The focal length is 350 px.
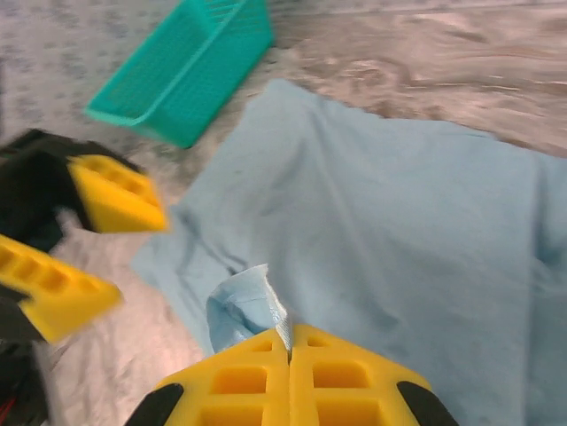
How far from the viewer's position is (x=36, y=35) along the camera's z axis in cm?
60.3

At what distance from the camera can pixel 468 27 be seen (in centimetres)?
42.8

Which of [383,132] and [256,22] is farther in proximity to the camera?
[256,22]

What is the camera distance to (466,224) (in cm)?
28.2

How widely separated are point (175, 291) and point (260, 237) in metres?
0.125

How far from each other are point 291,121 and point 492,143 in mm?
268

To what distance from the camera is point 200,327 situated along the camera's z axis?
37.4cm

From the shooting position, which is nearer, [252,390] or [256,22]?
[252,390]

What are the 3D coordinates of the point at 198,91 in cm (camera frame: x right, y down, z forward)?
(-13.9, -19.5, 55.4)

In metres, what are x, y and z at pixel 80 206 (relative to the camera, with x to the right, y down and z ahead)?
(-0.131, -0.005, 0.220)

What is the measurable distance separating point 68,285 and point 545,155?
33.7 centimetres

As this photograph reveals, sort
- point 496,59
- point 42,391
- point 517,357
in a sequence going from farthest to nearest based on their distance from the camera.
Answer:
point 42,391 → point 496,59 → point 517,357

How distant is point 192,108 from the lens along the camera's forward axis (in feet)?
1.836

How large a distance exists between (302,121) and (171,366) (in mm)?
345

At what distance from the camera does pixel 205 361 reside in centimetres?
7.3

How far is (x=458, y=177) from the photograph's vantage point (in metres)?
0.315

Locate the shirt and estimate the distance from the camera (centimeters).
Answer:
(399, 204), 34.3 centimeters

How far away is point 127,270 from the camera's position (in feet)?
1.639
